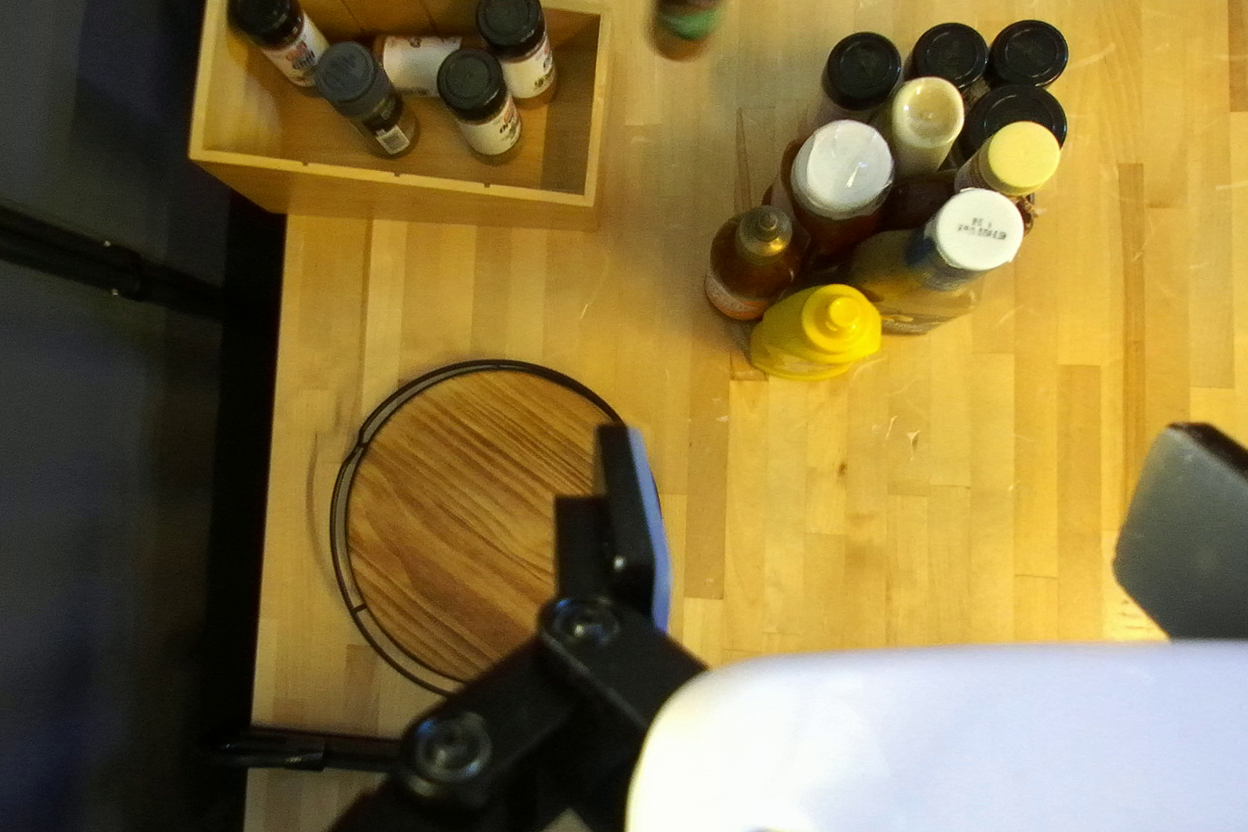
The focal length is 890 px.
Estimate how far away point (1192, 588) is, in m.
0.134
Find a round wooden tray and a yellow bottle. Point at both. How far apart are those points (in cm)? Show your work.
Round wooden tray: at (474, 448), depth ~ 65.4 cm
Yellow bottle: at (817, 330), depth ~ 51.7 cm
Difference across the image ~ 22.2 cm
Depth difference = 65.4 - 51.7 = 13.7 cm
Total distance = sqrt(difference across the image**2 + depth difference**2) = sqrt(22.2**2 + 13.7**2) = 26.1 cm
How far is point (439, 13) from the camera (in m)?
0.644
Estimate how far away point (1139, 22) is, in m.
0.635
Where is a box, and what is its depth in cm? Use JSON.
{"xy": [379, 2], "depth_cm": 63.7}
